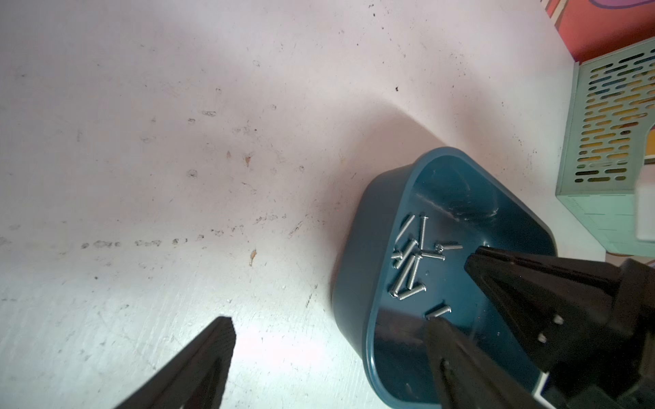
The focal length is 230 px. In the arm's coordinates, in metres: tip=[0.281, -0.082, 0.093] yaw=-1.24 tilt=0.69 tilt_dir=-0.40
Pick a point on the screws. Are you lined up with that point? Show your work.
Screws: at (409, 264)
Going straight down, the gripper lands at: (273, 278)
Offset right in the image: about 0.133 m
Offset up in the image: about -0.006 m, ignoring height (the point only appears above the landing spot because of the viewpoint)
Image right, in the arm's axes = (cos(yaw), sin(yaw)) = (cos(-1.24), sin(-1.24)) = (0.325, -0.946)
Image up, in the arm's axes = (-sin(yaw), cos(yaw)) = (0.946, 0.325)
Move = offset right * image right + offset up * image up = 0.133 * (0.325, -0.946) + (-0.006) * (0.946, 0.325) = (0.038, -0.128) m
Goal = tip + move = (0.281, -0.082) + (0.038, -0.128) = (0.319, -0.210) m
Distance to move = sqrt(0.038^2 + (-0.128)^2) = 0.134 m
Lined up (within 0.02 m)? 0.134 >= 0.02, so no
